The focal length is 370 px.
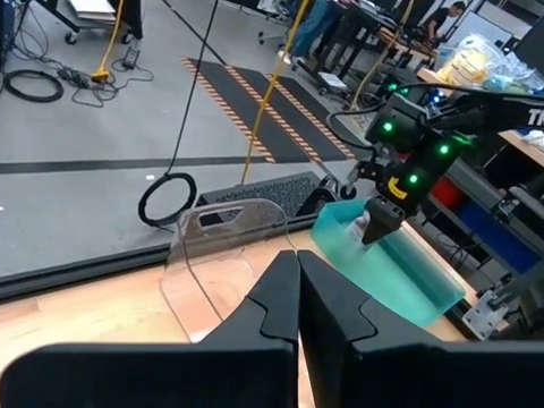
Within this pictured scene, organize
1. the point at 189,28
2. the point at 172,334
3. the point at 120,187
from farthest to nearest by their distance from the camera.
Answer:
the point at 189,28
the point at 120,187
the point at 172,334

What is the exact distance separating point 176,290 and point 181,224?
95 millimetres

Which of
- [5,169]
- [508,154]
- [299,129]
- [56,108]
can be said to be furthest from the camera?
[299,129]

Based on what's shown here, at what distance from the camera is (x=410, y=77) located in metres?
4.784

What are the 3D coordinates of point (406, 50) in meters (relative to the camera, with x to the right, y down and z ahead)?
(1.669, -1.914, 4.643)

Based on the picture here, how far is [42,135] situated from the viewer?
175.5cm

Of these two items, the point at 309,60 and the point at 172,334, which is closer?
the point at 172,334

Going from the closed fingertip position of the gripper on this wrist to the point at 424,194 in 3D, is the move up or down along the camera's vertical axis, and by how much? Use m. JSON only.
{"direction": "up", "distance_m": 0.034}

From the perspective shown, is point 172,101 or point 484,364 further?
point 172,101

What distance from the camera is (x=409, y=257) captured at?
0.741m

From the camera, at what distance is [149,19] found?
362.0 centimetres

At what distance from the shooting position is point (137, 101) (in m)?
2.403

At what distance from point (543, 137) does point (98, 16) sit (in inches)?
117.17

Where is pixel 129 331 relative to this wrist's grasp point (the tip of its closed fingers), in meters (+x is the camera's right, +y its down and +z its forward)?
(-0.161, 0.119, 0.282)

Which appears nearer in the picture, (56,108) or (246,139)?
(56,108)

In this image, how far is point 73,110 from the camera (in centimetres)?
201.1

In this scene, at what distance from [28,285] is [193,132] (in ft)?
7.152

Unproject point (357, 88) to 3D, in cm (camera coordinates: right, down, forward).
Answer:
(110.4, -149.2, 482.1)

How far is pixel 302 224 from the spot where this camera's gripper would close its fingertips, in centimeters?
56.7

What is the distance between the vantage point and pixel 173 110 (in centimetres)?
254.2

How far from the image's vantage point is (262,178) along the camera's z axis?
2419 mm

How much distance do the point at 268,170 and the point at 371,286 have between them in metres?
1.960

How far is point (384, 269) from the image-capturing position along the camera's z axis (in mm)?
727

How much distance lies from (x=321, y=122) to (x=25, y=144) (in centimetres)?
269.1

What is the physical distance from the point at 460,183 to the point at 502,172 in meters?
0.495

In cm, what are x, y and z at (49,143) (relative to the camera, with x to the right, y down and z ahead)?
(-108.6, -29.5, 173.7)

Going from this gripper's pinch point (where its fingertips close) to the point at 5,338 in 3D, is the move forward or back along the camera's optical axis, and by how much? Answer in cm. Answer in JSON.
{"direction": "forward", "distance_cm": 21.8}
